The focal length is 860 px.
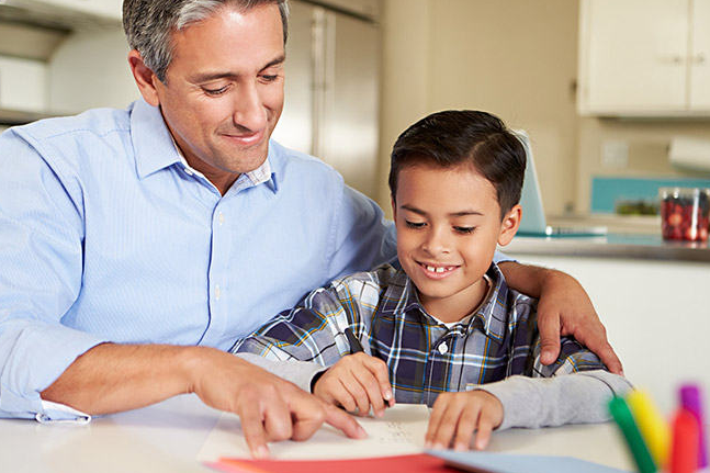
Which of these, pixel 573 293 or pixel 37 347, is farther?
pixel 573 293

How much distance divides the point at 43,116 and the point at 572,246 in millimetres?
2145

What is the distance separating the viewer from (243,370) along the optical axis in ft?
2.75

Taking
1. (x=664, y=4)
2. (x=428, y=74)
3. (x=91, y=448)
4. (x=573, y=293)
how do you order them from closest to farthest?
(x=91, y=448) < (x=573, y=293) < (x=664, y=4) < (x=428, y=74)

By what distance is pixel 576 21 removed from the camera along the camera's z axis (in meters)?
4.94

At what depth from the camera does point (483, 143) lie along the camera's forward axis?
1300mm

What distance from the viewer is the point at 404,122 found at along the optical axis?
5.41m

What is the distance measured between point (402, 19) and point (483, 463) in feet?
16.4

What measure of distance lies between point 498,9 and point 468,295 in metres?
4.14

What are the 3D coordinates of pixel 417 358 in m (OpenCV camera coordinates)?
(0.10, 0.19, 1.31)

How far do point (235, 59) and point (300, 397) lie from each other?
0.48m

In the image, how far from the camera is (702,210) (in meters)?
2.20

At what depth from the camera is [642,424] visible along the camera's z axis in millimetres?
363

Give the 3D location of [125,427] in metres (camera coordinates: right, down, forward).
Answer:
(-0.23, 0.19, 0.86)

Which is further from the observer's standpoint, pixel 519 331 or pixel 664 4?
pixel 664 4

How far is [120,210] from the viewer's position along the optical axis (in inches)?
46.2

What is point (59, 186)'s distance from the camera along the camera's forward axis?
3.70 feet

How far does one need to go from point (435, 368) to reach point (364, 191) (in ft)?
13.1

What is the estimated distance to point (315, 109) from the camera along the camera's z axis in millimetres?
4635

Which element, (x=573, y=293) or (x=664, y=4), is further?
(x=664, y=4)

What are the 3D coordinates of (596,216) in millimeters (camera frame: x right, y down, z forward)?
(1263, -104, 4507)

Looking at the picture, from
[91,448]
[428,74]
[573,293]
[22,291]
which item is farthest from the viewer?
[428,74]

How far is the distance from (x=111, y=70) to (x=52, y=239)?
273cm
